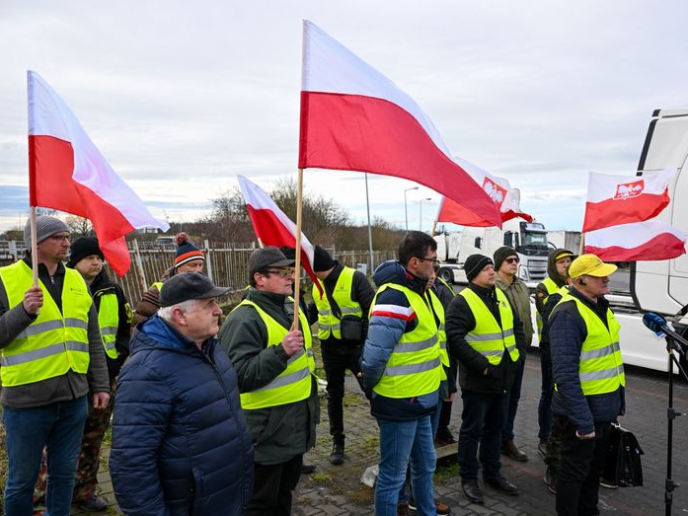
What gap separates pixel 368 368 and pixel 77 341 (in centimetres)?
184

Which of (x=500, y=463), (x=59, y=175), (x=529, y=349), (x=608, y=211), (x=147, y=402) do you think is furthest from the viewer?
(x=529, y=349)

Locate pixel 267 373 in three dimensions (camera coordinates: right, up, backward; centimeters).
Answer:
(-40, -60, -271)

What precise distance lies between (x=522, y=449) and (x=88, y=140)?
479cm

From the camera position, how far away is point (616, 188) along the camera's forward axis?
18.4 feet

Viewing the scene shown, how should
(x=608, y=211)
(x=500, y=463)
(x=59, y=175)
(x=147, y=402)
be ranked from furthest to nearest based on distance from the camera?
(x=608, y=211), (x=500, y=463), (x=59, y=175), (x=147, y=402)

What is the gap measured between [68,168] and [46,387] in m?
1.36

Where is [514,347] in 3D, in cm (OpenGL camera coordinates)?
(146, -77, -440)

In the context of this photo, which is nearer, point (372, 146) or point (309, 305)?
point (372, 146)

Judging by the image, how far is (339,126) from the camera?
310cm

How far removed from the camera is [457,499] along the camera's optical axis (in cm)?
412

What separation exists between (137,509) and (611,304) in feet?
27.2

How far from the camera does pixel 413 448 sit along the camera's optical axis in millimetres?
3501

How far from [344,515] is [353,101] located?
9.84ft

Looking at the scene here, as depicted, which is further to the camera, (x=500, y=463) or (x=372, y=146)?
(x=500, y=463)

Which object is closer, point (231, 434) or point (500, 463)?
point (231, 434)

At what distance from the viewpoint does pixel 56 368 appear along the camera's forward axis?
3111 millimetres

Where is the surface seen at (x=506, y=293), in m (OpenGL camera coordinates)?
(1.61, -0.35, -5.09)

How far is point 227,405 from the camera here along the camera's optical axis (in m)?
2.32

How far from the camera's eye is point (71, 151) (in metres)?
3.36

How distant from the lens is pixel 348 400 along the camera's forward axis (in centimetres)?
674

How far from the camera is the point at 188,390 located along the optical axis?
2.17m

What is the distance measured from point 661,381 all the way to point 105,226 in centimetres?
823
